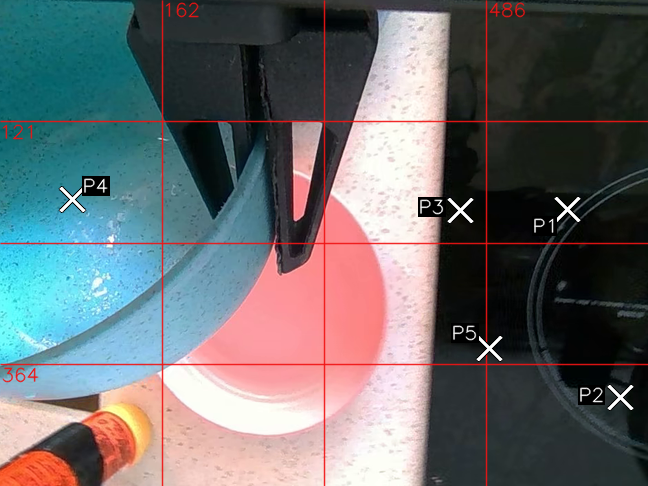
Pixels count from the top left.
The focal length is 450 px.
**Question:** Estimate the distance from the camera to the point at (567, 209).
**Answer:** I'd say 297 mm.

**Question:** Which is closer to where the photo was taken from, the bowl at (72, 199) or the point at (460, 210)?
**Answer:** That would be the bowl at (72, 199).

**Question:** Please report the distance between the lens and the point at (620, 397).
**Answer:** About 300 mm.

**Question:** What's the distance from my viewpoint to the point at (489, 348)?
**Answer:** Somewhere near 317 mm.

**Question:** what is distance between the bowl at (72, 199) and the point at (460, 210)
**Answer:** I'd say 243 mm.

